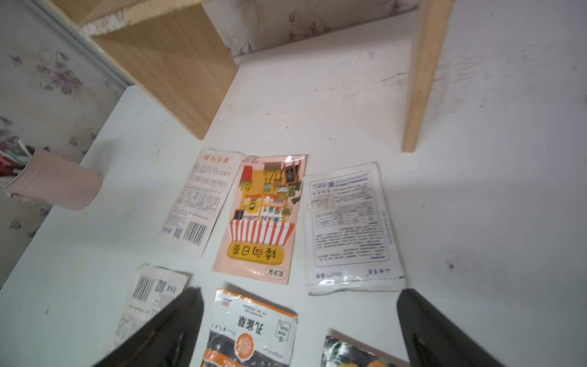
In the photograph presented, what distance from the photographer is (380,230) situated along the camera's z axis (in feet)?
0.800

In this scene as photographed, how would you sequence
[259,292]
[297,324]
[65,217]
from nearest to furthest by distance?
[297,324] → [259,292] → [65,217]

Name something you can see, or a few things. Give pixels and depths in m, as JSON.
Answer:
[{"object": "white seed bag", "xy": [349, 228], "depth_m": 0.256}]

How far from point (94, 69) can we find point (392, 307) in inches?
37.44

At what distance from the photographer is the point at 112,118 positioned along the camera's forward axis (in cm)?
62.0

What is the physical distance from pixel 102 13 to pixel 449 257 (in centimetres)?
44.4

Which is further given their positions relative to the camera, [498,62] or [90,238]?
[90,238]

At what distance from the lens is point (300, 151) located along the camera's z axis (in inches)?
13.22

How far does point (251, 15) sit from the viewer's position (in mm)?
493

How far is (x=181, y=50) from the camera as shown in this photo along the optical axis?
366 mm

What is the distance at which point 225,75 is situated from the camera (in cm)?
46.7

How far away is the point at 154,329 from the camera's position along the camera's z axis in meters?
0.070

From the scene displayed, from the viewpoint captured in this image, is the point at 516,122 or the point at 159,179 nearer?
the point at 516,122

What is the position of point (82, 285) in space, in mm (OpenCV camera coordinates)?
(-380, 171, 366)

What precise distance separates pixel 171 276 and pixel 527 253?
432mm

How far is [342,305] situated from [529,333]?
0.510ft

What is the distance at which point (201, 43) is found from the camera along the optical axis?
40.1cm

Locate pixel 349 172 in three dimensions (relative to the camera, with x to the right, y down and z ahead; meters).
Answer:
(0.076, -0.012, 0.288)
